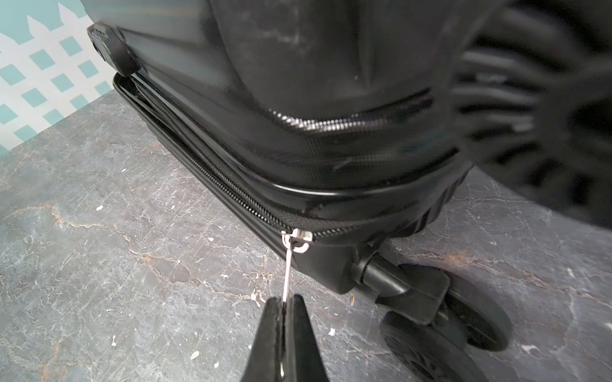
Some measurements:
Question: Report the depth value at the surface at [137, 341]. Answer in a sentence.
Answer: Seen from the camera, the surface at [137, 341] lies at a depth of 19.6 centimeters.

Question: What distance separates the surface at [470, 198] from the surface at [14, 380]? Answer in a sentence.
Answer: Measured in 3D, the distance from the surface at [470, 198] to the surface at [14, 380] is 40.6 centimeters.

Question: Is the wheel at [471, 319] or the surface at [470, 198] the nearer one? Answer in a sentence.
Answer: The wheel at [471, 319] and the surface at [470, 198] differ in depth, and the closer of them is the wheel at [471, 319].

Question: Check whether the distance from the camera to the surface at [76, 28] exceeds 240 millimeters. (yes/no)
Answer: yes

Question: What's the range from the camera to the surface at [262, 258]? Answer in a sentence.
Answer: Looking through the camera, the surface at [262, 258] is about 22.3 centimeters away.

